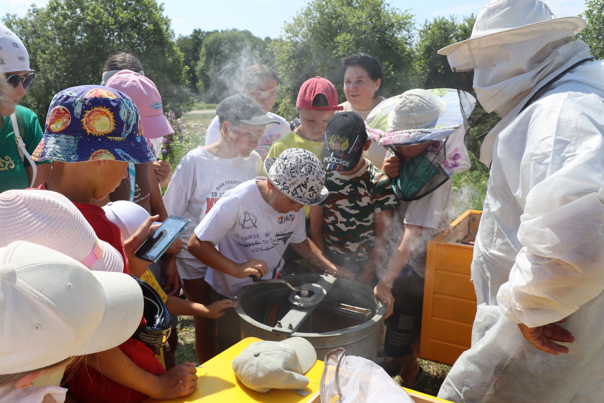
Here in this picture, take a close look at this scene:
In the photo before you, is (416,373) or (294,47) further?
(294,47)

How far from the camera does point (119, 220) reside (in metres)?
1.97

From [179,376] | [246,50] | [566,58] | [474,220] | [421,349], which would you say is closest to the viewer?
[179,376]

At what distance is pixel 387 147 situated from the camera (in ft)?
9.75

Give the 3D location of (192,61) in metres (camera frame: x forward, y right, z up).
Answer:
(32.00, -8.62, 11.02)

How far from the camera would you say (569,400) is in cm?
174

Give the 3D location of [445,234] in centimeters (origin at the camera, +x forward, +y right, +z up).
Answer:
(293, 103, -23)

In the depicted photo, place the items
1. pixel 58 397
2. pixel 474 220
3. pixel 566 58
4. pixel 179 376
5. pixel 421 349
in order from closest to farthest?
pixel 58 397
pixel 179 376
pixel 566 58
pixel 421 349
pixel 474 220

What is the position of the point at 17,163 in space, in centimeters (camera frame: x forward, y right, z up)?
(268, -188, 25)

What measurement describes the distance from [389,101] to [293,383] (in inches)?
84.9

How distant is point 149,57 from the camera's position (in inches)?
624

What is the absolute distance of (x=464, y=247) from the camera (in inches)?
105

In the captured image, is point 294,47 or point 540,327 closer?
point 540,327

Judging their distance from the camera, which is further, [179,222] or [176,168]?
[176,168]

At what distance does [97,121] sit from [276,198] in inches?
46.1

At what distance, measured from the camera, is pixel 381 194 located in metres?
2.86

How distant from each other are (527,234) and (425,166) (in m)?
1.19

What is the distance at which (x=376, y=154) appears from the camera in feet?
11.2

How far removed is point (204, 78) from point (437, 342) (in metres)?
27.8

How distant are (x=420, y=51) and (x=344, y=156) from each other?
610 inches

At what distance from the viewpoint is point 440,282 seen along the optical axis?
9.27 ft

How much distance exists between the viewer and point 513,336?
1.77m

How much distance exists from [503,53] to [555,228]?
3.04ft
